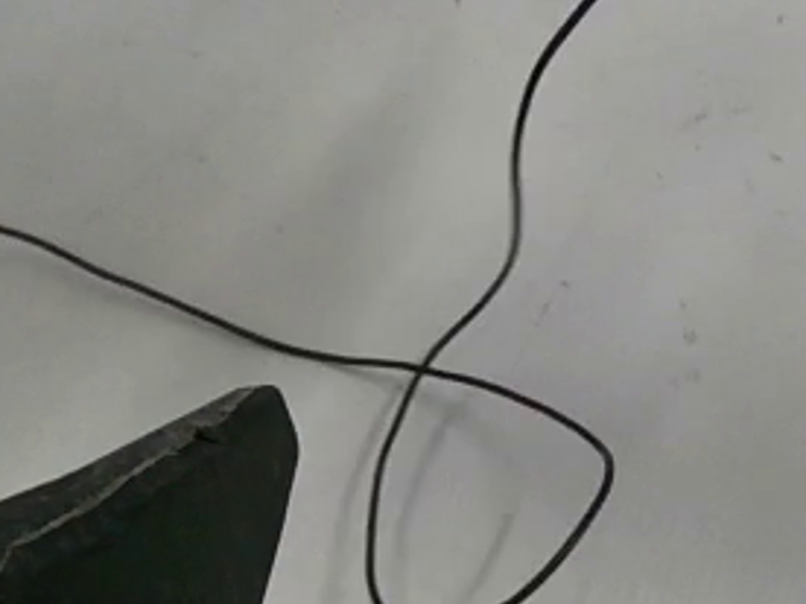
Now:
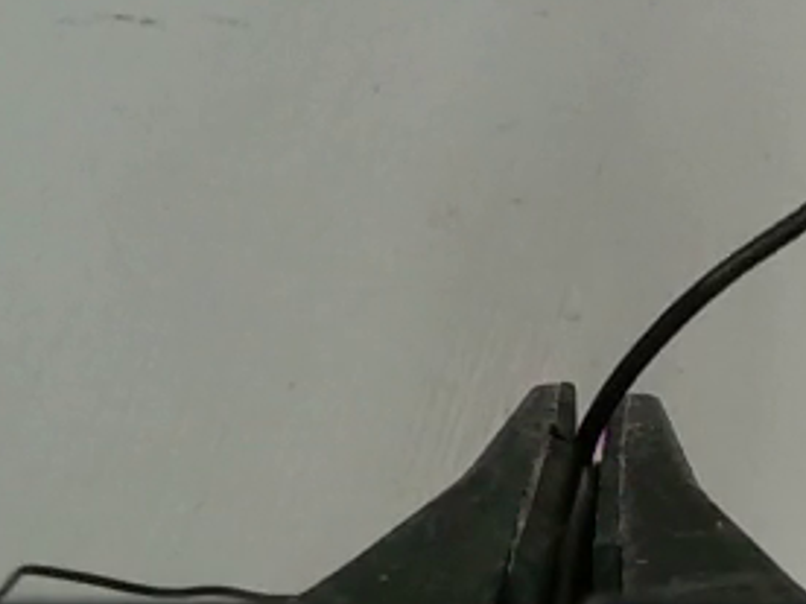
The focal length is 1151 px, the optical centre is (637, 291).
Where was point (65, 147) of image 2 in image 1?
out of view
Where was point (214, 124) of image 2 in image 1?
out of view
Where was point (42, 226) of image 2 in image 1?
out of view
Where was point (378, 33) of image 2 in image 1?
out of view
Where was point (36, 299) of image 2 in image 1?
out of view
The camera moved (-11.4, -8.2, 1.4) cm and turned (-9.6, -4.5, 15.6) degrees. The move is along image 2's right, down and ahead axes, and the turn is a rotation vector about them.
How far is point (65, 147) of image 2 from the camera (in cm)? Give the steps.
In image 1: out of view, so can't triangulate
Estimated depth ≈ 39.1 cm
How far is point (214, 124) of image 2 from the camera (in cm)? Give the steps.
In image 1: out of view, so can't triangulate
Estimated depth ≈ 39.9 cm
